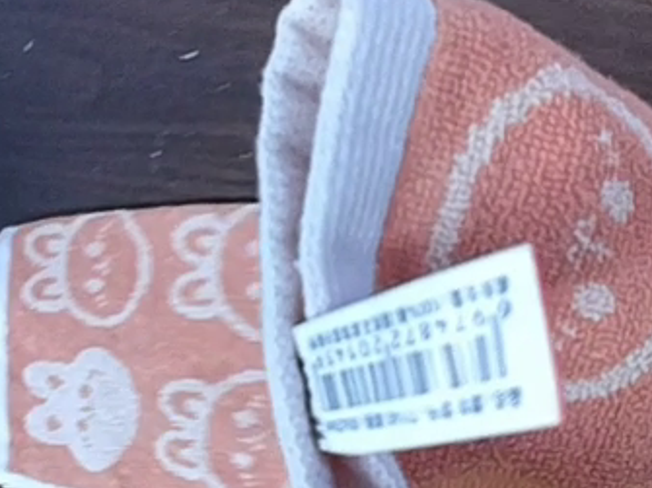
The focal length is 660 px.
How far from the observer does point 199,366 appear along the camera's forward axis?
23.7cm

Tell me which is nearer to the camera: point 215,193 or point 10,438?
point 215,193

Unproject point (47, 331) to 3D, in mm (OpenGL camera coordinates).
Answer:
(-125, -38, -277)

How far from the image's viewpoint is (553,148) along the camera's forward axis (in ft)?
0.271

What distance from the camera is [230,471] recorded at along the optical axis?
223mm

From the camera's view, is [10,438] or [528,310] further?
[10,438]

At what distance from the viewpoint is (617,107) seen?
0.088 meters

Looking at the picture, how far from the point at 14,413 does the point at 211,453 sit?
0.386ft

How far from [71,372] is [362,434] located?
23.0 cm

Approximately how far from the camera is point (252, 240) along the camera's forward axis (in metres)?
0.238

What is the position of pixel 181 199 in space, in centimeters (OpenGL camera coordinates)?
(-5.8, 1.8, -26.0)

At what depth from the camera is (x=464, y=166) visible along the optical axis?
0.082m

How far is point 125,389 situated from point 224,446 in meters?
0.052

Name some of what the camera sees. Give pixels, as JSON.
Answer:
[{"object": "barcode label", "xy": [431, 348]}]

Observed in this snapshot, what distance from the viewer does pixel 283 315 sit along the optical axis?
0.260 feet

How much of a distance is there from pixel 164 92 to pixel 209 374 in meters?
0.123

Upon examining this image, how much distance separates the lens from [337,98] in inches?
3.01

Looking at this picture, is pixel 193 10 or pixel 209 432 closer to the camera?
pixel 209 432
